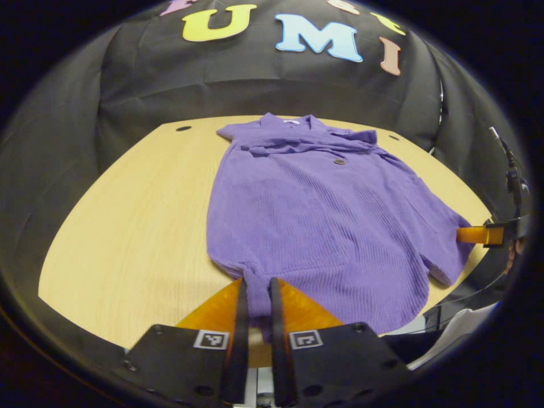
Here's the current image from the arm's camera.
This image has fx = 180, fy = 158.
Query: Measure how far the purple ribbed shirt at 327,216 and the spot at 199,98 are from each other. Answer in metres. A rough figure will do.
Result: 0.76 metres
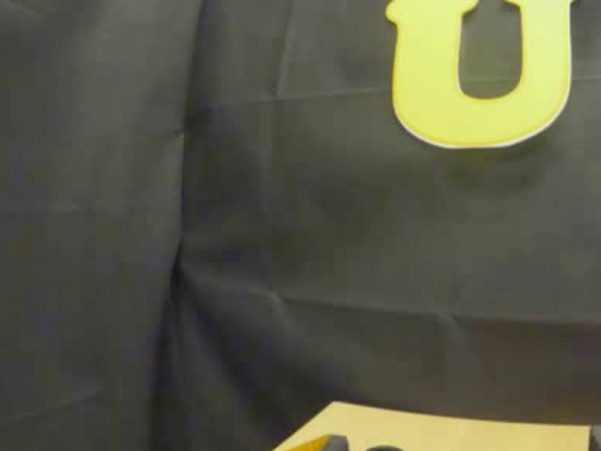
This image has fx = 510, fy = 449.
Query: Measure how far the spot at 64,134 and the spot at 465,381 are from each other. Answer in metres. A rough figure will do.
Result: 0.89 metres
